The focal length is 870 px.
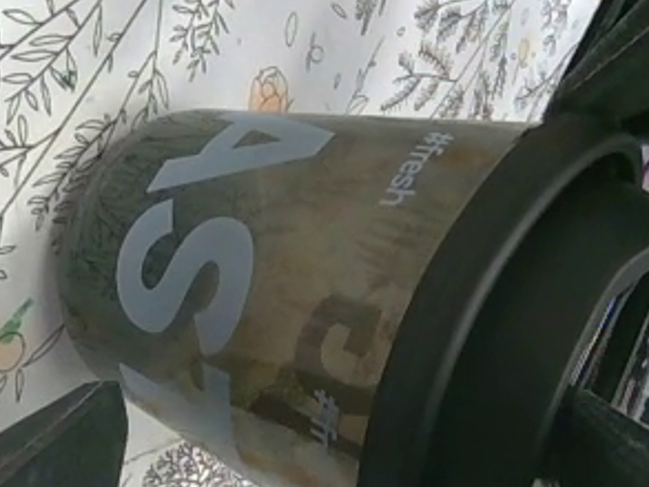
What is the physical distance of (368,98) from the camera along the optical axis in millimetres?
269

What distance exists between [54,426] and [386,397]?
0.149 ft

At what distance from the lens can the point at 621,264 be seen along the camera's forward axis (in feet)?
0.401

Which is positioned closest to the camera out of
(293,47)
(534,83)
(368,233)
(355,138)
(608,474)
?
(608,474)

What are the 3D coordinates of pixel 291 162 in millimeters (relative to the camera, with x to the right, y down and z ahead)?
(-6, -14, 154)

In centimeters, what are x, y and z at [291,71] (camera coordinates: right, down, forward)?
(-0.9, -4.5, 23.2)

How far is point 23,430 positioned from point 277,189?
5.8cm

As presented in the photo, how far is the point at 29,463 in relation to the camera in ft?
0.342

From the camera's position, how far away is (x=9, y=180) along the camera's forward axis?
168 mm

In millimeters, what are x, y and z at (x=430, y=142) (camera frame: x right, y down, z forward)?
(18, -16, 144)

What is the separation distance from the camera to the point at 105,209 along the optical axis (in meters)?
0.174

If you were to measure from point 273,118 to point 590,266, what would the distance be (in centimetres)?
7.6

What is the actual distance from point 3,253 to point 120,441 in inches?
1.88

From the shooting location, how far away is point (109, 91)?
0.183m

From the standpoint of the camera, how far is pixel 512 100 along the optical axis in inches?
14.30

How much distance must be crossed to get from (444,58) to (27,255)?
17.6 cm

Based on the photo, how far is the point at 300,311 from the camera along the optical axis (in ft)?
0.441

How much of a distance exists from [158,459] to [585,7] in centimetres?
29.8

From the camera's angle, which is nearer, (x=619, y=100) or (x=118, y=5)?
(x=619, y=100)

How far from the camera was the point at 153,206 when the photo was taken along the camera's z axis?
0.540 feet

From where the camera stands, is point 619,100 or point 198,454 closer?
point 619,100

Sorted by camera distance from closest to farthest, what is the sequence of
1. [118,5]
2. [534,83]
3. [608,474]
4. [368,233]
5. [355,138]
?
[608,474] < [368,233] < [355,138] < [118,5] < [534,83]

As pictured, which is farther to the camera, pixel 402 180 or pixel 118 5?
pixel 118 5
